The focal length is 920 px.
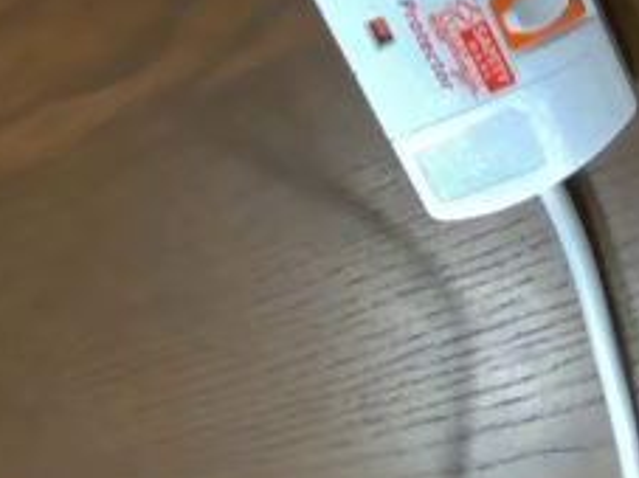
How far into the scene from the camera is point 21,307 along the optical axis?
14.14 inches

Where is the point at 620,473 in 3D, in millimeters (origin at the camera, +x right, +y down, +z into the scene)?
(103, 80, 313)

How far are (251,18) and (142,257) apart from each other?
0.331 ft

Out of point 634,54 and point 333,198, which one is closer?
point 634,54

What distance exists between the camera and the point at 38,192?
33.1 cm

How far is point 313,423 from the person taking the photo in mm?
342

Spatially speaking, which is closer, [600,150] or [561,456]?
[600,150]

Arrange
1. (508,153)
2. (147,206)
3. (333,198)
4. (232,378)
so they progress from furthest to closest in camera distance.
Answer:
(232,378)
(147,206)
(333,198)
(508,153)

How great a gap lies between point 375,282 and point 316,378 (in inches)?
1.87

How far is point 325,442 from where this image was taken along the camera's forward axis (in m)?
0.345

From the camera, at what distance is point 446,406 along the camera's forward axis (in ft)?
1.055

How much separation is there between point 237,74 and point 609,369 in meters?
0.149

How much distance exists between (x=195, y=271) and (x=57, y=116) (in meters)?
0.072

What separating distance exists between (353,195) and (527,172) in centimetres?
6.6

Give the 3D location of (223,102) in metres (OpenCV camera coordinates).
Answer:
(-0.031, -0.044, 0.294)

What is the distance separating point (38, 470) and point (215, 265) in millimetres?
145

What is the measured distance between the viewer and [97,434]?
378mm

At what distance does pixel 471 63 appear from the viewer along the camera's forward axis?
0.786 ft

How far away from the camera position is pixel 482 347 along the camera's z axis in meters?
0.307

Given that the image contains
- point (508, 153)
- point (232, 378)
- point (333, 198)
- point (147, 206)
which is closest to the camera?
point (508, 153)

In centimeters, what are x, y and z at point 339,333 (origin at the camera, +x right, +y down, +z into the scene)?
(0.7, 3.3, 32.0)

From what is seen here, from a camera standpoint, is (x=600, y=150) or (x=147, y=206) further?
(x=147, y=206)

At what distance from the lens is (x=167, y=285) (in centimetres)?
33.3
